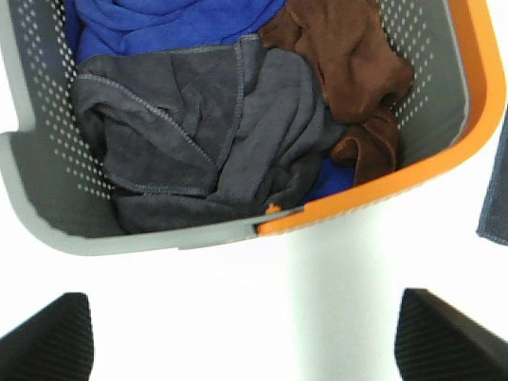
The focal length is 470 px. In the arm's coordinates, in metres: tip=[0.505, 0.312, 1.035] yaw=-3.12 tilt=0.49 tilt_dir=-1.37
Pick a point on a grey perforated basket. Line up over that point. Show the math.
Grey perforated basket: at (57, 186)
Spot straight below the gripper: (268, 276)
Offset right in the picture ≈ -0.123 m
Offset up in the picture ≈ 0.058 m
Picture right, in the arm's axes = (cos(yaw), sin(yaw)) = (cos(-3.12), sin(-3.12)) = (-1.000, -0.022)
Picture up, in the arm's axes = (-sin(yaw), cos(yaw)) = (0.022, -1.000)
Move = offset right × picture right + offset up × picture up = -0.123 × (-1.000, -0.022) + 0.058 × (0.022, -1.000) = (0.124, -0.055) m
New position = tip + move = (0.505, 0.312) + (0.124, -0.055) = (0.629, 0.257) m
Distance to move = √(0.124² + (-0.055)²) = 0.136 m
Lined up to begin with (within 0.02 m)? 0.136 ≥ 0.02, so no
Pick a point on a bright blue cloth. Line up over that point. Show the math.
Bright blue cloth: at (116, 25)
Spot straight below the gripper: (268, 276)
Offset right in the picture ≈ -0.128 m
Offset up in the picture ≈ 0.211 m
Picture right, in the arm's axes = (cos(yaw), sin(yaw)) = (cos(-3.12), sin(-3.12)) = (-1.000, -0.022)
Picture up, in the arm's axes = (-sin(yaw), cos(yaw)) = (0.022, -1.000)
Move = offset right × picture right + offset up × picture up = -0.128 × (-1.000, -0.022) + 0.211 × (0.022, -1.000) = (0.133, -0.208) m
New position = tip + move = (0.505, 0.312) + (0.133, -0.208) = (0.638, 0.104) m
Distance to move = √(0.133² + (-0.208)²) = 0.247 m
Lined up to begin with (within 0.02 m)? 0.247 ≥ 0.02, so no
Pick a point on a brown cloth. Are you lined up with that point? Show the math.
Brown cloth: at (335, 29)
Spot straight below the gripper: (268, 276)
Offset right in the picture ≈ 0.053 m
Offset up in the picture ≈ 0.195 m
Picture right, in the arm's axes = (cos(yaw), sin(yaw)) = (cos(-3.12), sin(-3.12)) = (-1.000, -0.022)
Picture up, in the arm's axes = (-sin(yaw), cos(yaw)) = (0.022, -1.000)
Move = offset right × picture right + offset up × picture up = 0.053 × (-1.000, -0.022) + 0.195 × (0.022, -1.000) = (-0.049, -0.196) m
New position = tip + move = (0.505, 0.312) + (-0.049, -0.196) = (0.456, 0.116) m
Distance to move = √((-0.049)² + (-0.196)²) = 0.202 m
Lined up (within 0.02 m)? 0.202 ≥ 0.02, so no
